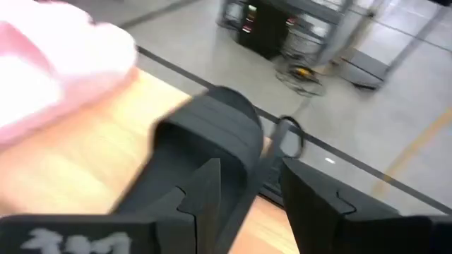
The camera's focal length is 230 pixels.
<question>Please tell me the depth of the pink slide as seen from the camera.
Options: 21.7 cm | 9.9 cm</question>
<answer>21.7 cm</answer>
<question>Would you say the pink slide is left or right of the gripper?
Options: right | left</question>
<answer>left</answer>
